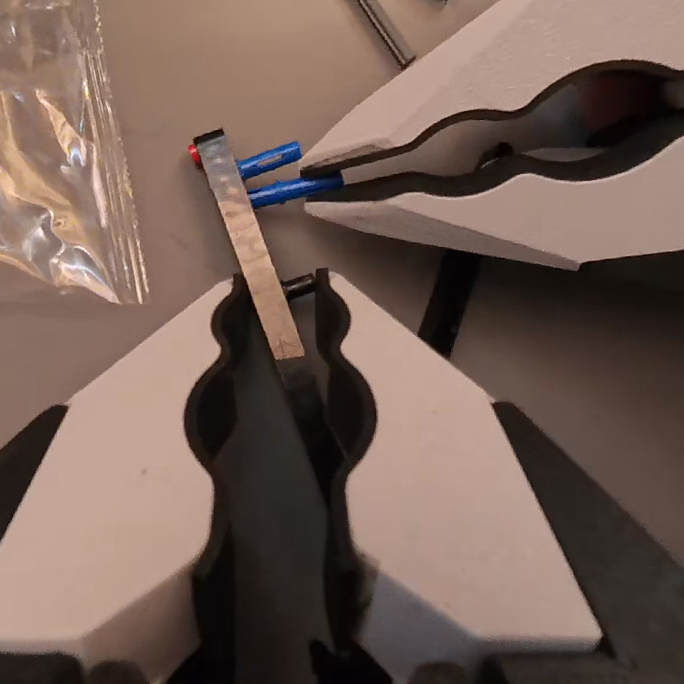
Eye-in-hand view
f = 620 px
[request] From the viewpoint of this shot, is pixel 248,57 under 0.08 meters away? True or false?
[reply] False.
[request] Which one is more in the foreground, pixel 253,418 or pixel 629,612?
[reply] Pixel 629,612.
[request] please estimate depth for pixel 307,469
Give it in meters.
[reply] 0.154 meters.
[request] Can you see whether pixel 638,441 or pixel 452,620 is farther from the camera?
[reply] Pixel 638,441.
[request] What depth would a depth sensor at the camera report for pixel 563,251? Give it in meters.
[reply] 0.142 meters.
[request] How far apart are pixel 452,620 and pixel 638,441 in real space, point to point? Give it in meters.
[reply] 0.172 meters.
